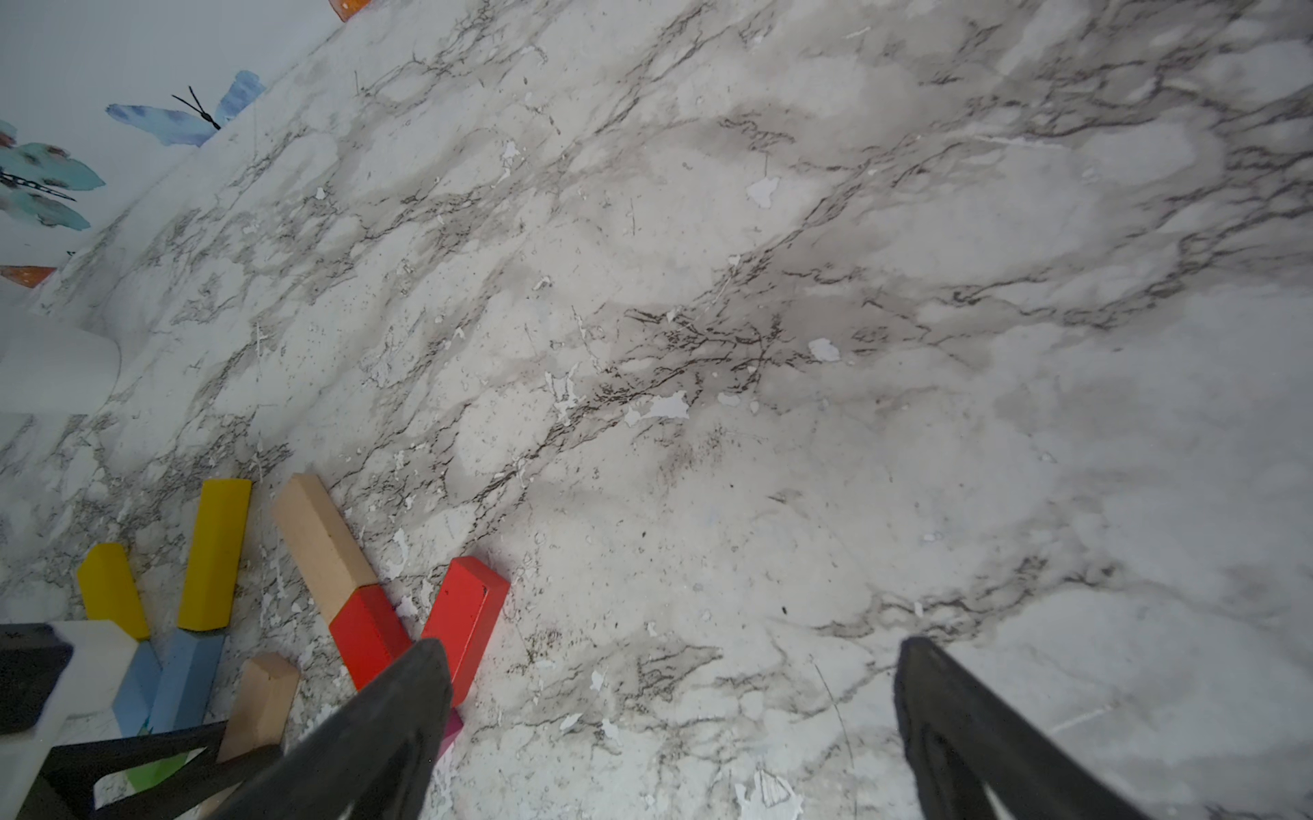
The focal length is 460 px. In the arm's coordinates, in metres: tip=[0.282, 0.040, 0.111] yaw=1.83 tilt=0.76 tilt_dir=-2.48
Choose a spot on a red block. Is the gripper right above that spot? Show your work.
Red block: pixel (462, 619)
Spot straight below the gripper: (750, 594)
Error right in the image ≈ -0.137 m
Error up in the image ≈ -0.016 m
Image right, in the arm's axes = (cos(yaw), sin(yaw)) = (cos(1.83), sin(1.83)) = (-0.256, 0.967)
Image up, in the arm's axes = (-sin(yaw), cos(yaw)) = (-0.967, -0.256)
Move = error right · image right + error up · image up = -0.137 · (-0.256, 0.967) + (-0.016) · (-0.967, -0.256) = (0.051, -0.128) m
Goal = tip + move = (0.282, 0.040) + (0.051, -0.128) = (0.333, -0.088) m
Distance to move = √(0.051² + (-0.128)²) = 0.138 m
Lined up (within 0.02 m)? 0.138 ≥ 0.02, so no
